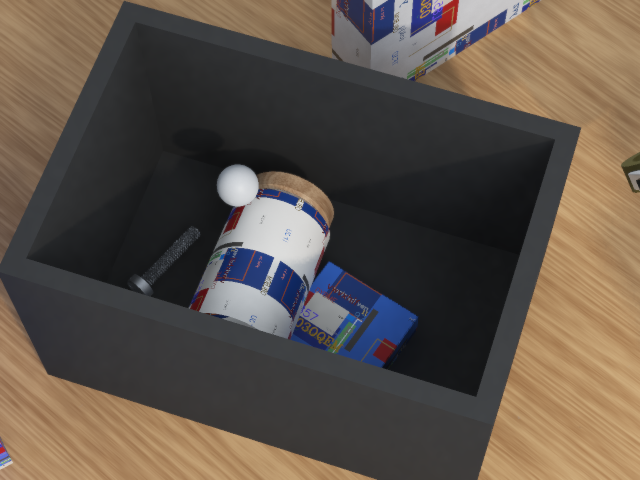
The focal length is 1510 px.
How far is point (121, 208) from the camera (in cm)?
104.4
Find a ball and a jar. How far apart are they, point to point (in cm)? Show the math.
Ball: at (237, 185), depth: about 98.5 cm
Jar: at (267, 256), depth: about 97.4 cm
Gap in the image plane: about 5.0 cm
Depth gap = 98.5 - 97.4 = 1.1 cm
Straight-line distance = sqrt(gap in the image plane^2 + depth gap^2) = sqrt(5.0^2 + 1.1^2) = 5.1 cm
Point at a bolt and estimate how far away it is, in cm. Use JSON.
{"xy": [163, 263], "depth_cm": 105.1}
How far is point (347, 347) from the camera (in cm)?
100.9
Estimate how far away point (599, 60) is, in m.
1.138
